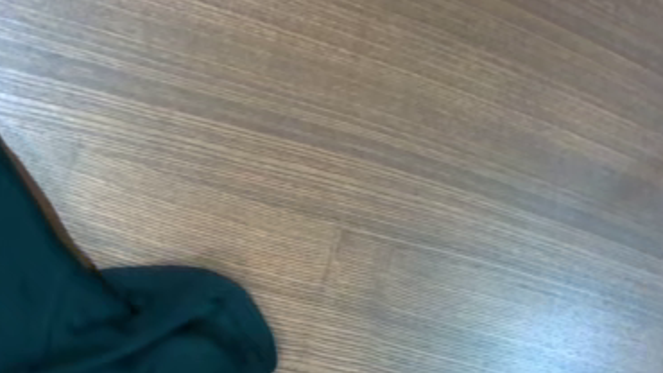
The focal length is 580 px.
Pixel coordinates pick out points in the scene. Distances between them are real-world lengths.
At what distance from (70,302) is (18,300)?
28mm

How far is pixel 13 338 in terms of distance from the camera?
0.299 meters

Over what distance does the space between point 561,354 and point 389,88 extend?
0.740 feet

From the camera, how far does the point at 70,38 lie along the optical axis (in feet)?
1.080

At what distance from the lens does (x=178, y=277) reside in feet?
1.077

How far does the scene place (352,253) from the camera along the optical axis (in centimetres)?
37.3

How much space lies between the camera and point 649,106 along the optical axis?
17.95 inches

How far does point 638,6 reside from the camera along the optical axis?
0.458 meters

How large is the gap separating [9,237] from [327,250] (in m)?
0.183

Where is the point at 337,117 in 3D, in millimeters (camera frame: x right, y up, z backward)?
(3, 43, -376)

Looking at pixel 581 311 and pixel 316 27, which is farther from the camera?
pixel 581 311

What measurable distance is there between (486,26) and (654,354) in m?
0.277

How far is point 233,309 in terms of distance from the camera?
0.335 metres

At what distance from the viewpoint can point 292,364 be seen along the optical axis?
355 millimetres

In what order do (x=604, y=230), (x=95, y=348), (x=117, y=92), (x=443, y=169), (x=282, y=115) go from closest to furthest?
(x=95, y=348) < (x=117, y=92) < (x=282, y=115) < (x=443, y=169) < (x=604, y=230)

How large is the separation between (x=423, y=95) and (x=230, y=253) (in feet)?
0.543

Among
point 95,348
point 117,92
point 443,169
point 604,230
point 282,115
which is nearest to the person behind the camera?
point 95,348

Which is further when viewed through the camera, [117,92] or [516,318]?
[516,318]

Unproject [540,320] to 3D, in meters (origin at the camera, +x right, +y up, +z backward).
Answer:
(0.147, -0.095, -0.414)

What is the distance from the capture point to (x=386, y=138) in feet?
1.265

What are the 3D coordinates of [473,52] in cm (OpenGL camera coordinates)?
(9.7, 9.1, -41.1)

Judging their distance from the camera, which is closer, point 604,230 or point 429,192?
point 429,192

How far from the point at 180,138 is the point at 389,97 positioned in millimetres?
138
